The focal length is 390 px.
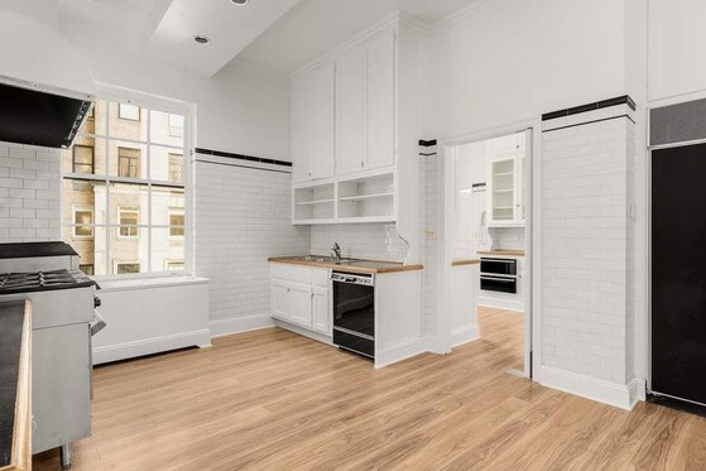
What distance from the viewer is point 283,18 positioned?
3889 mm

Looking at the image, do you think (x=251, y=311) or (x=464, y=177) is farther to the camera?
(x=464, y=177)

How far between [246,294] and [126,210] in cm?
164

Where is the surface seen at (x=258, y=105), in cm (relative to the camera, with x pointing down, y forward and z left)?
(-168, 504, 121)

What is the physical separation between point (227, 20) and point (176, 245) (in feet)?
8.16

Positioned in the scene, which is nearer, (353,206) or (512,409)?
(512,409)

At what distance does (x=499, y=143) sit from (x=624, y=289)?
413 cm

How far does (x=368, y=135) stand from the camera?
4105mm

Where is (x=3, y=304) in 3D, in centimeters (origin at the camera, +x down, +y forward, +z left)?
(28, 162, 141)

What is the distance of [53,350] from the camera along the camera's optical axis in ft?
6.66

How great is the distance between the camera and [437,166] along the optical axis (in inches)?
154

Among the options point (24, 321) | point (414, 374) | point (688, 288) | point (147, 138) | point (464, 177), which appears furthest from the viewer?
point (464, 177)

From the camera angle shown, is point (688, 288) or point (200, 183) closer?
point (688, 288)

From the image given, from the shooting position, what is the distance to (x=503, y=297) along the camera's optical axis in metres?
6.13

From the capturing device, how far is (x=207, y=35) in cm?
365

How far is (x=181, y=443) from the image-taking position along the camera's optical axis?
2.35 meters

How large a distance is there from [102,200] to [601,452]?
4.70 meters

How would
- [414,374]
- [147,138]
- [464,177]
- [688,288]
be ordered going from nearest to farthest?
[688,288], [414,374], [147,138], [464,177]

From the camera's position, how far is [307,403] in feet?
9.35

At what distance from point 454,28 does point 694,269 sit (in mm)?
2920

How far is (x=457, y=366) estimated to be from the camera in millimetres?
3564

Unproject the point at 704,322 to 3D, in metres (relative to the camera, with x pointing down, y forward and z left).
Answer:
(0.59, 2.60, -2.40)

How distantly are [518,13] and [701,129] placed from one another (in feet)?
5.56
